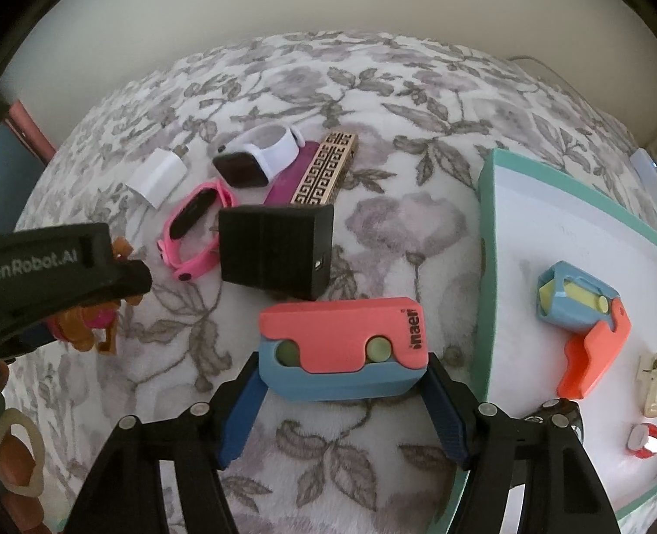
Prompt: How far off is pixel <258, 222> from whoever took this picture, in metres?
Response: 0.12

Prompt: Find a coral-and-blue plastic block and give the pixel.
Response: <342, 348>

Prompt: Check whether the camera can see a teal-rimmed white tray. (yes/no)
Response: Yes.

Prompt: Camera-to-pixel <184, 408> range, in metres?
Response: 0.12

